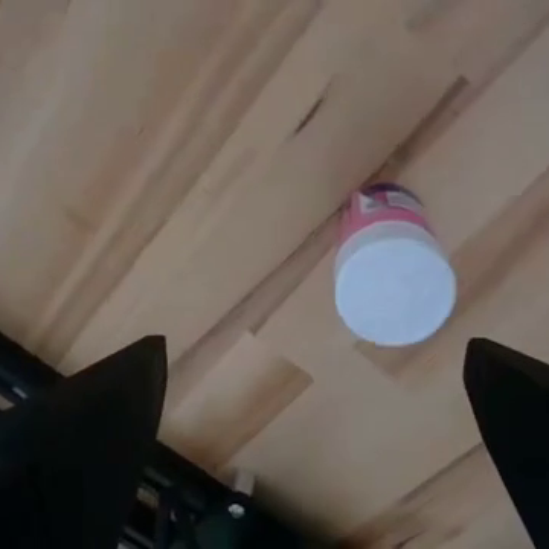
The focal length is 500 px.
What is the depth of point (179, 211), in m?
0.237
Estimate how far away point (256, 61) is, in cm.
20.5
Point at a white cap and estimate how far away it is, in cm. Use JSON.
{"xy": [394, 273], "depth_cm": 15.2}
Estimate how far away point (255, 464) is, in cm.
29.7
